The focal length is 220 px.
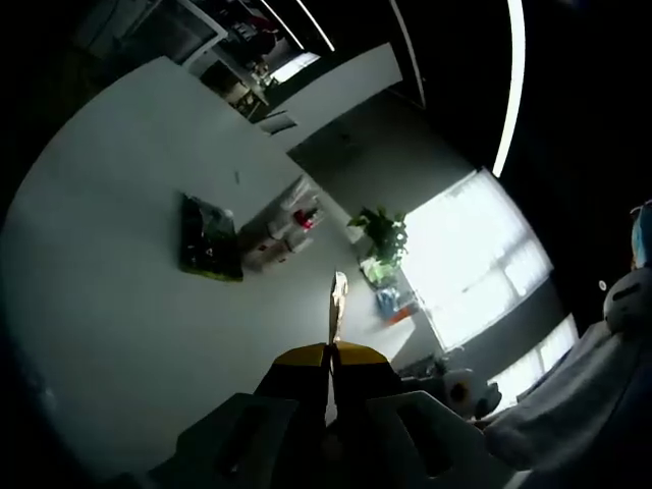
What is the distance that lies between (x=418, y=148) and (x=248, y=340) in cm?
324.0

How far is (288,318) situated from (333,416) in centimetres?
21.1

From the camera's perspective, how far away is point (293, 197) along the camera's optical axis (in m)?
0.332

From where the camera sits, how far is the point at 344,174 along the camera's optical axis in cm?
310.5

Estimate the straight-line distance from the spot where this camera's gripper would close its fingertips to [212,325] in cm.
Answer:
19.4

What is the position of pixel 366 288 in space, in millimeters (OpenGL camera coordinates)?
(172, -213, -1016)

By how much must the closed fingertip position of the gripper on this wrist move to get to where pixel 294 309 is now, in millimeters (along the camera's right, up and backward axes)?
(-70, -81, -299)

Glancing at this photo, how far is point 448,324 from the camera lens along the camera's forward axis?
2133mm

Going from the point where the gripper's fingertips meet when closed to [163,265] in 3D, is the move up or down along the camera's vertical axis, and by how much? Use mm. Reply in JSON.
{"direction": "up", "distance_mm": 24}

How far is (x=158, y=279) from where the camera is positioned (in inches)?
7.73

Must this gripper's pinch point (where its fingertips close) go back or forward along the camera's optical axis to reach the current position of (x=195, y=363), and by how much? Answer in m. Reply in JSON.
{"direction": "forward", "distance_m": 0.057}

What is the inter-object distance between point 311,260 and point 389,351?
511 mm

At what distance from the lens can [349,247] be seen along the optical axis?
4.049 ft

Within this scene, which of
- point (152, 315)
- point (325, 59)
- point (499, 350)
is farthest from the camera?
point (325, 59)

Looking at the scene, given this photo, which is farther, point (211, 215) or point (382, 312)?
point (382, 312)

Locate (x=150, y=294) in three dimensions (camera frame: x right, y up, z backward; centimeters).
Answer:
(-20.3, -5.7, -17.6)

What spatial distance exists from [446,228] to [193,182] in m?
2.697

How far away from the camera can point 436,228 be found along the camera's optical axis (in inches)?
97.39

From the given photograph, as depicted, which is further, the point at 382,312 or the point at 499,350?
the point at 499,350

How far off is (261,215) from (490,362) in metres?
2.813

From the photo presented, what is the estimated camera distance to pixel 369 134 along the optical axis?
121.61 inches

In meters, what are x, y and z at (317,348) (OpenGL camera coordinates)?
(-0.007, -0.054, -0.103)

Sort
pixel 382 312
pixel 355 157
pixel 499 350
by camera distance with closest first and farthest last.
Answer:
pixel 382 312 < pixel 499 350 < pixel 355 157

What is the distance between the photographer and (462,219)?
2.351 meters

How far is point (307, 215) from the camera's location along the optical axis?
0.382 m

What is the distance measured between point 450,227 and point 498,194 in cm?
89.1
